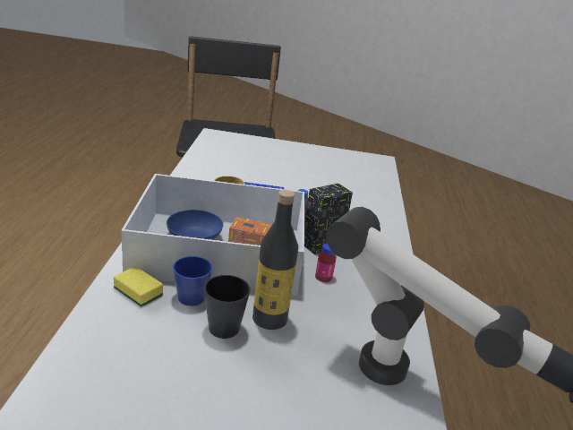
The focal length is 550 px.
the surface at (x=175, y=361) camera range: 3.4 feet
lens-to-box at (x=324, y=213) distance: 4.5 feet
the bowl at (x=195, y=224) range from camera: 4.7 feet
the surface at (x=156, y=217) z-depth: 4.9 feet
the bottle at (x=325, y=264) camera range: 4.2 feet
the surface at (x=380, y=365) z-depth: 3.4 feet
